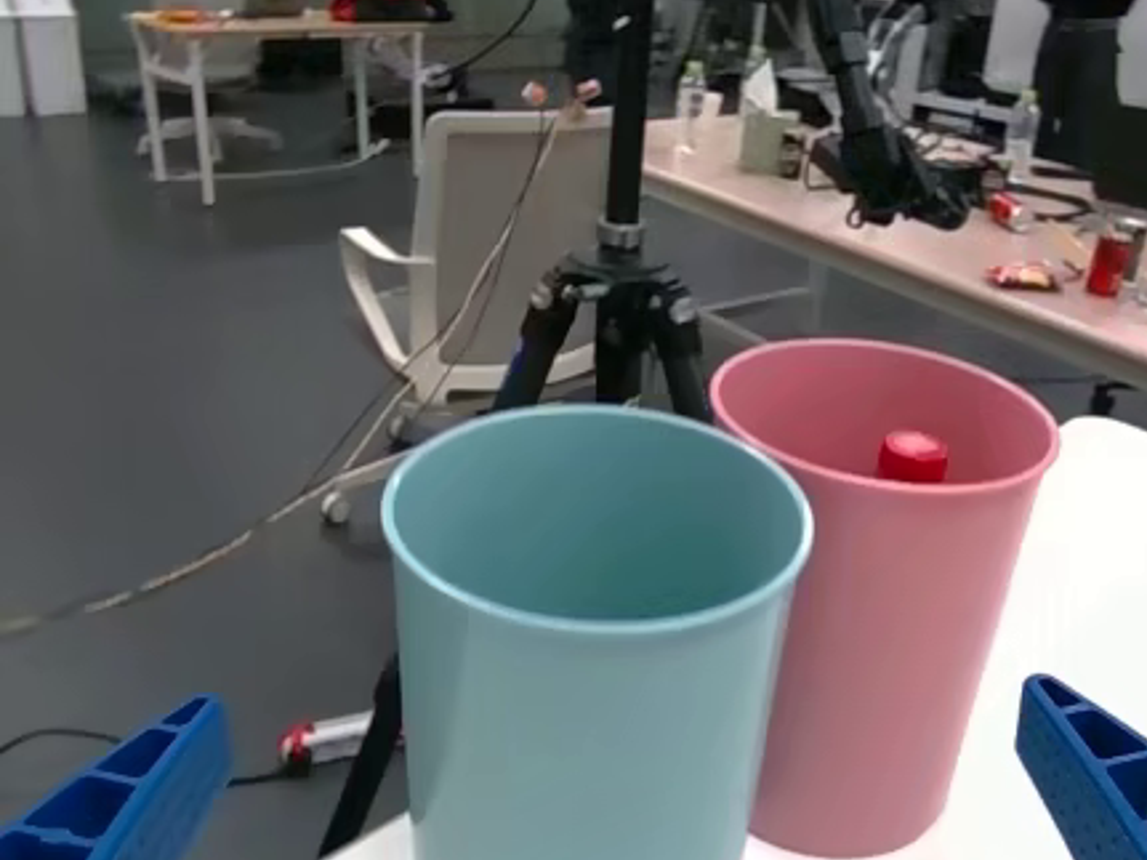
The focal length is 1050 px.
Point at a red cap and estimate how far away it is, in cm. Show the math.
Location: (911, 453)
Opposite edges: (876, 457), (948, 457)
Apparent size = 948 - 876 = 72 px
Actual size: about 3.2 cm
Depth = focal length * actual size / apparent size = 1050 * 3.2 / 72 = 46.7 cm
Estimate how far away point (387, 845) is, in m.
0.520
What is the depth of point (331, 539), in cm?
222.7
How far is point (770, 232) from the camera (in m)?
2.076
